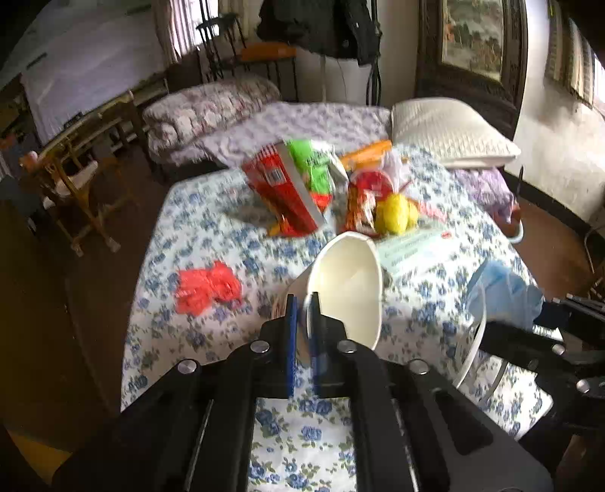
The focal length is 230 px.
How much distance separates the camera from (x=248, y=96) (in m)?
1.15

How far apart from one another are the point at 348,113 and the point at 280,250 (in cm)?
106.5

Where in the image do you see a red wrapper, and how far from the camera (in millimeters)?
[208,289], 190 millimeters

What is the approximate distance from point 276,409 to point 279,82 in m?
1.83

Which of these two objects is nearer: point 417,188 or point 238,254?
point 238,254

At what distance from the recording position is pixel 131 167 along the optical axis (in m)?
1.76

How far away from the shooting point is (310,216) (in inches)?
8.94

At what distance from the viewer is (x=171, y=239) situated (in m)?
0.28

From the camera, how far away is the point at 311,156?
10.19 inches

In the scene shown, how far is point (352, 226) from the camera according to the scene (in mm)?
243

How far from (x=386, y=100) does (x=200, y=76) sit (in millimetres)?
2143

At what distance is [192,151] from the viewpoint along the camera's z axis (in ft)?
3.20

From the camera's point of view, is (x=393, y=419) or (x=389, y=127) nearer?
(x=393, y=419)

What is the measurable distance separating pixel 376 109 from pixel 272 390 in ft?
4.02

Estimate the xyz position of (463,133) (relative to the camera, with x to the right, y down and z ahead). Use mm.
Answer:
(429, -294, 464)

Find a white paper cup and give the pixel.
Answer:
[348,280]

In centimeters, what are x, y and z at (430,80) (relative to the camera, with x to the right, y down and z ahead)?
(64.9, -82.6, 84.2)

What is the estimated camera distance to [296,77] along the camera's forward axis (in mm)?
1448

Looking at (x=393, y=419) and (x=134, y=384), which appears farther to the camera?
(x=134, y=384)
